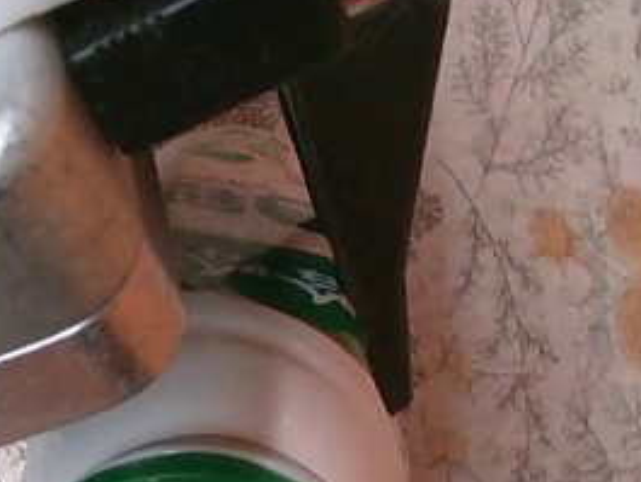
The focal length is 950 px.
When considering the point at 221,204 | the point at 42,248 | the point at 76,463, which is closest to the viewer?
the point at 42,248

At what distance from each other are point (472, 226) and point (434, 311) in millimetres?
37

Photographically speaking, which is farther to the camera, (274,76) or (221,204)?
(221,204)

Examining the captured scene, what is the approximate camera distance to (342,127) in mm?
121

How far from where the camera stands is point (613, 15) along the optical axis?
0.411 metres

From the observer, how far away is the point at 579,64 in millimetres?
397

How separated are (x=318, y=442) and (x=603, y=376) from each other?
0.926 feet

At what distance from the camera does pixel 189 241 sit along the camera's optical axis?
14.0 cm

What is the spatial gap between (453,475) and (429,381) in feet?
0.110

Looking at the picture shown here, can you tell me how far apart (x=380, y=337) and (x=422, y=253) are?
20.2 cm

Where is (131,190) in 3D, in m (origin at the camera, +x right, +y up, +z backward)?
(-0.012, 0.003, -0.061)

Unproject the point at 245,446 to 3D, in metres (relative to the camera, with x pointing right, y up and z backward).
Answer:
(-0.008, -0.022, -0.099)

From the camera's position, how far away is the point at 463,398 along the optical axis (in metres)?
0.340

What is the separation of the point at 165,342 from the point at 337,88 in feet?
0.200

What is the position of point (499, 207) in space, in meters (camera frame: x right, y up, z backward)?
(0.064, 0.011, -0.365)

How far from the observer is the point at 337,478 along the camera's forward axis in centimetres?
10.9

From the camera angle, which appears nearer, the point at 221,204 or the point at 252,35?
the point at 252,35

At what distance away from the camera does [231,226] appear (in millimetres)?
147

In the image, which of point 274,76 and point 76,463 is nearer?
point 274,76

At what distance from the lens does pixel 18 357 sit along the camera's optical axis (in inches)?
2.27

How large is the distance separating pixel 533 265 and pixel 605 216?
41mm

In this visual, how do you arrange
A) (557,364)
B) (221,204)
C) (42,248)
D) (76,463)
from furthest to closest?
(557,364), (221,204), (76,463), (42,248)

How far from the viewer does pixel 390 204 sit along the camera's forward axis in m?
0.130
